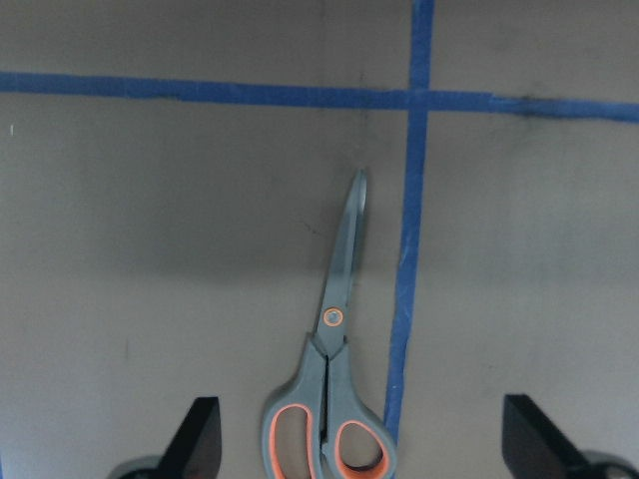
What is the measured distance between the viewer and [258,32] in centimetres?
22.9

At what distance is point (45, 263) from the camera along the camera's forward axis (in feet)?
0.835

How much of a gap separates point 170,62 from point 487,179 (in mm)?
174

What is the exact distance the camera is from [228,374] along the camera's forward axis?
27.0 cm

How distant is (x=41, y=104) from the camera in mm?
236

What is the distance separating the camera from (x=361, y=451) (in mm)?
280

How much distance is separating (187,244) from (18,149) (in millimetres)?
100

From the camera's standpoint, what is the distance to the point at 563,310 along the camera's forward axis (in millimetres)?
262

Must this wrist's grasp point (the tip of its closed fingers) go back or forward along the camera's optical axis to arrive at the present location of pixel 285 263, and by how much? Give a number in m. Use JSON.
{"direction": "forward", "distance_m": 0.095}

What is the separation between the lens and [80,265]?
0.255 meters

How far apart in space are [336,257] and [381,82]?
9.4 centimetres

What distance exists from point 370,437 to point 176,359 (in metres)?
0.125

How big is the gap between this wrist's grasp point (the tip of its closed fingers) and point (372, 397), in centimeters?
12.0

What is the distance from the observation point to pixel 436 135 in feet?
0.788

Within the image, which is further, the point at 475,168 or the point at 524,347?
the point at 524,347

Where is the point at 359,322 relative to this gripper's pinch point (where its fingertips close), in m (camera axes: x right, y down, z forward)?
(0.009, -0.011, 0.103)

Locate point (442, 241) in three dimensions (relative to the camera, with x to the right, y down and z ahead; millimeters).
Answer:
(65, 2, 253)

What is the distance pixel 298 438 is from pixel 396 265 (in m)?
0.122

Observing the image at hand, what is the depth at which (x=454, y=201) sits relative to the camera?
24.8 cm

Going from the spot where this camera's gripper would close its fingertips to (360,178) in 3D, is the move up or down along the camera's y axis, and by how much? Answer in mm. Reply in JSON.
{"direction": "up", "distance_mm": 90}

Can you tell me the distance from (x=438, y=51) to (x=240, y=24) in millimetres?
100

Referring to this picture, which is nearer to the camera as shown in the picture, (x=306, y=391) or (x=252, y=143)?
(x=252, y=143)

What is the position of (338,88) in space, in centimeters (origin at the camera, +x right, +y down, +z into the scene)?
(0.8, -7.7, 23.5)

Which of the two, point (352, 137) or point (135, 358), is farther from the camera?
point (135, 358)

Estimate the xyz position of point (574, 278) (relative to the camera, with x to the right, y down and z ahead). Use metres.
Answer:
(0.140, 0.022, 0.258)
